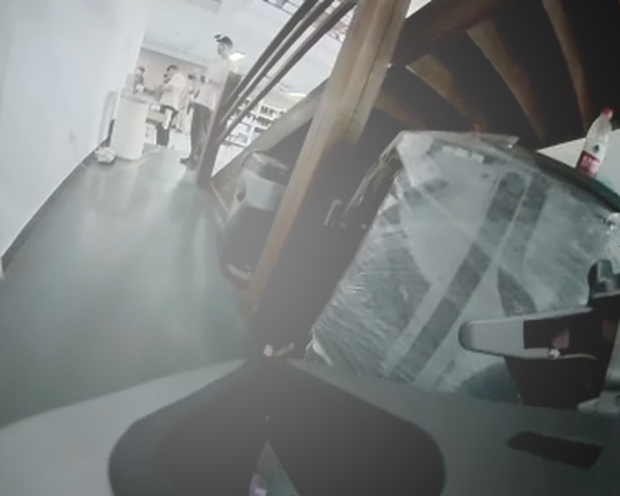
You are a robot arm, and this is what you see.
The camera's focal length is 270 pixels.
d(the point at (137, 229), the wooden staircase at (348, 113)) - 1.45 m.
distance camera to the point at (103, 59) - 1.63 m.
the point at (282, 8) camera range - 3.76 m.
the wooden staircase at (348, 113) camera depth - 0.98 m.
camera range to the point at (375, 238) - 0.77 m.
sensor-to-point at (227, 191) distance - 2.28 m.
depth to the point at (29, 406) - 0.49 m.
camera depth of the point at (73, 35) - 0.89 m.
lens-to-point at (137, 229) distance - 1.55 m.
